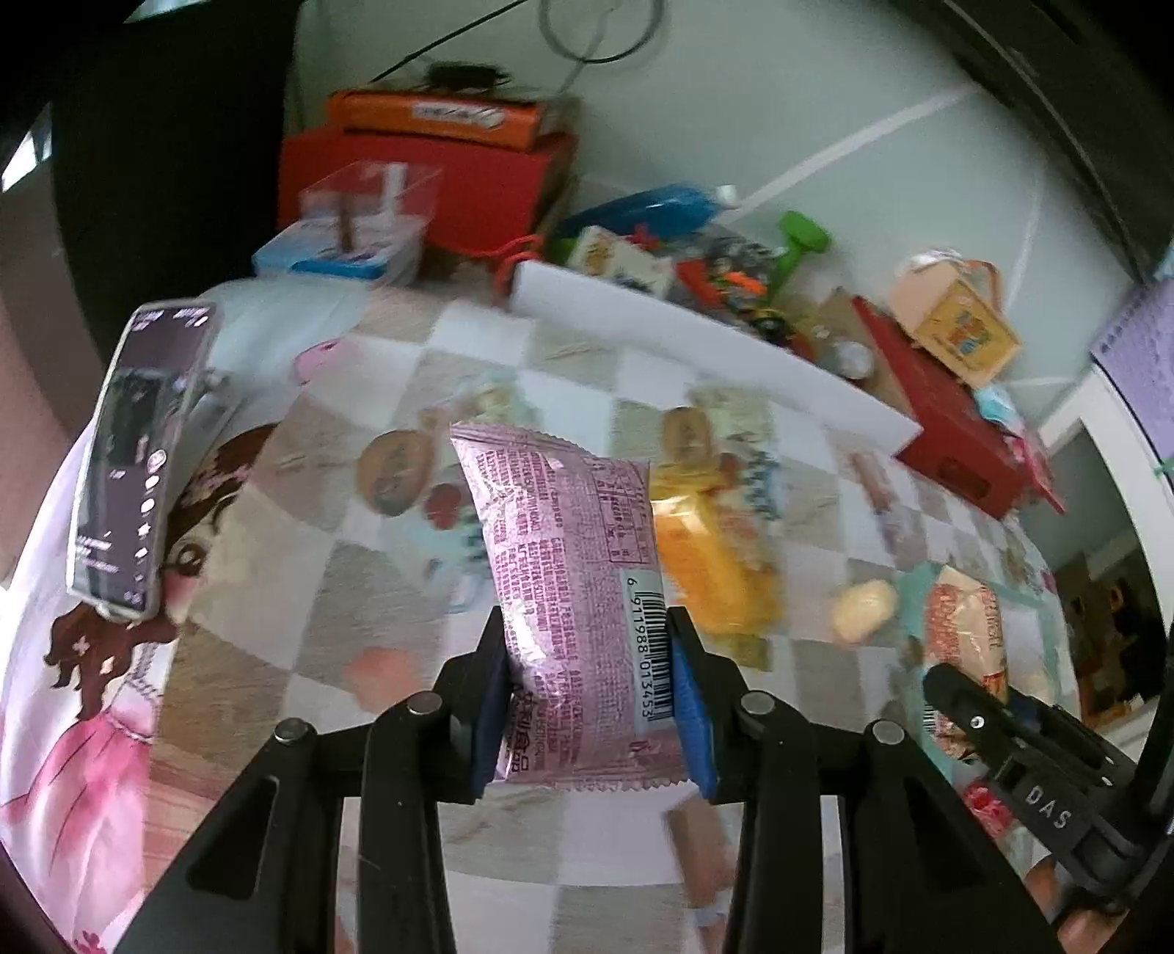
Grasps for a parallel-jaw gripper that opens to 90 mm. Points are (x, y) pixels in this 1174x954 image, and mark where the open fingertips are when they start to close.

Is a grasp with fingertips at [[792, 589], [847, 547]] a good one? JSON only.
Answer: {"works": false, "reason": "misses"}

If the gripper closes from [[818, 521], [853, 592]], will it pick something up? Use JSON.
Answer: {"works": false, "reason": "finger_hits_object"}

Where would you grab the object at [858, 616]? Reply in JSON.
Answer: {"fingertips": [[836, 577], [869, 652]]}

